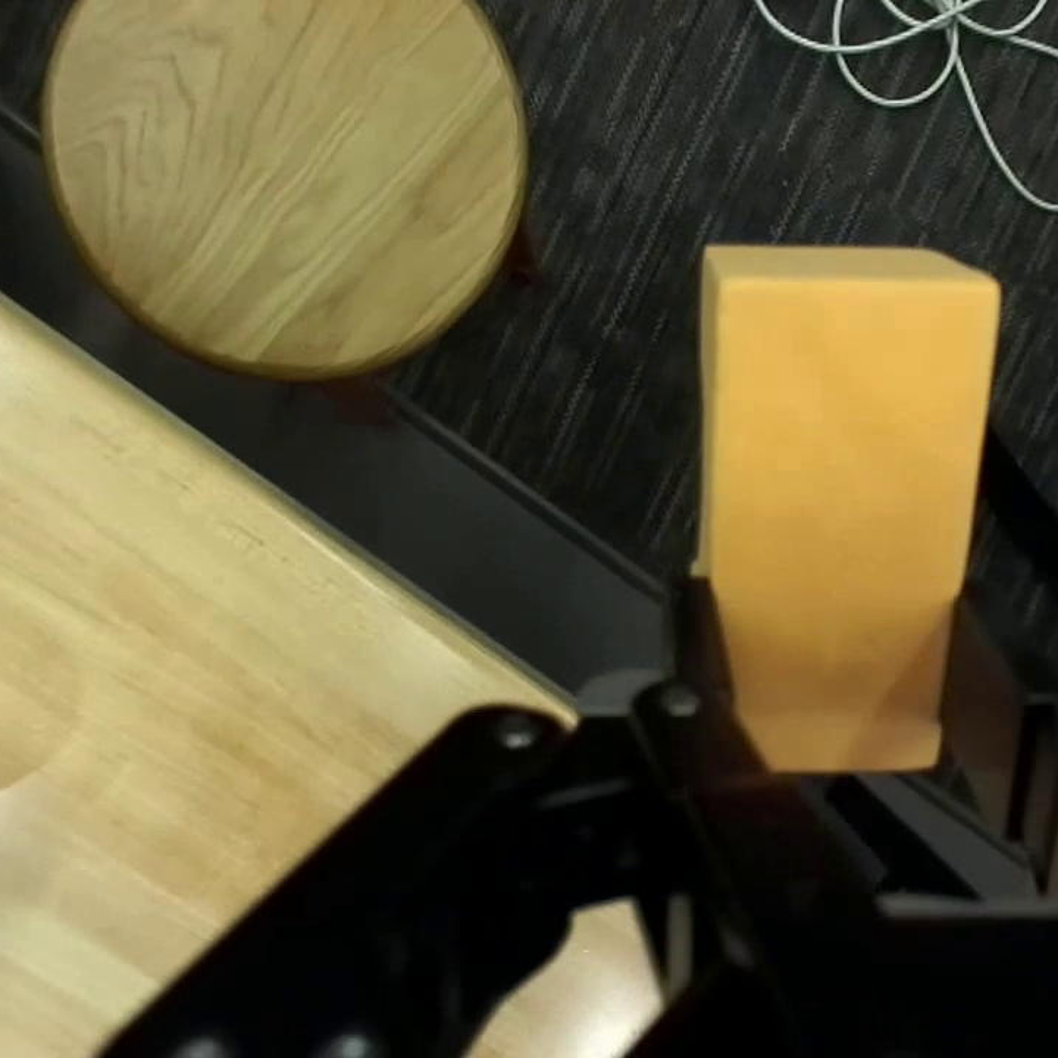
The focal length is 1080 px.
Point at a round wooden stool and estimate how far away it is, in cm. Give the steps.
Location: (287, 134)
Endpoints: (55, 189), (522, 189)
Size in the image = 522 − 55 = 467 px
Actual size ≈ 34.5 cm
Distance = focal length × actual size ÷ size in the image = 1080 × 34.5 ÷ 467 = 79.8 cm
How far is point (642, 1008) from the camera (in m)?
0.525
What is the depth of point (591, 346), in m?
1.489
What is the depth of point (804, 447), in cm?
15.5
